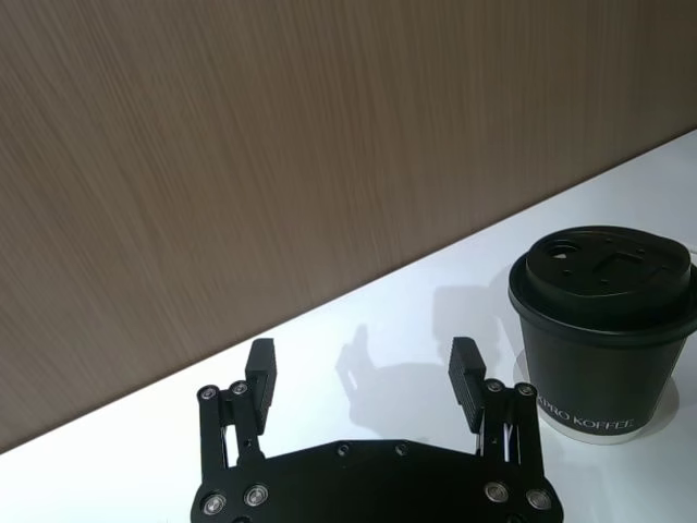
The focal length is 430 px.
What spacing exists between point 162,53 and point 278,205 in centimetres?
13.9

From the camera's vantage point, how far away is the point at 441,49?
384mm

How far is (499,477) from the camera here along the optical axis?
0.108m

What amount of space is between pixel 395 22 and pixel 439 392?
298mm

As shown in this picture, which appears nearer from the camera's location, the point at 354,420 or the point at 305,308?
the point at 354,420

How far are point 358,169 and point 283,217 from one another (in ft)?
0.269

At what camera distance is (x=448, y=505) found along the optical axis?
0.332 ft

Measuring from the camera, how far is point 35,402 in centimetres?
33.8

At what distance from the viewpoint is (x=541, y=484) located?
106 mm

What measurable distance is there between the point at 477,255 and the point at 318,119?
8.22 inches

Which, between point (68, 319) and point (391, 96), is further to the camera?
point (391, 96)

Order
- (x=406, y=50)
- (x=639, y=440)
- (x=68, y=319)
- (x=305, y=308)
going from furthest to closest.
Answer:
1. (x=305, y=308)
2. (x=406, y=50)
3. (x=68, y=319)
4. (x=639, y=440)

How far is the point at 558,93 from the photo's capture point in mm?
467

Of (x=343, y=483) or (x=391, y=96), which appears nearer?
(x=343, y=483)

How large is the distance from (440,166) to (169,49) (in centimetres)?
26.3

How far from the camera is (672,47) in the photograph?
20.61 inches

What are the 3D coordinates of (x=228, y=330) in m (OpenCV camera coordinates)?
(-0.109, 0.061, 0.393)

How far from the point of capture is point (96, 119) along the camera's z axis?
28.6cm

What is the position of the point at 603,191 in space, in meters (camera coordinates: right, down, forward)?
(0.302, -0.085, 0.500)

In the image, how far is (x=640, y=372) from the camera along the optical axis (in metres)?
0.200

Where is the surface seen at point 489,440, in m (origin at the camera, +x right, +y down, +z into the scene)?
(0.046, 0.057, 0.138)

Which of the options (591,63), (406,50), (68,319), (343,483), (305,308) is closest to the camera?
(343,483)

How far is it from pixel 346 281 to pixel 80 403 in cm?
25.7
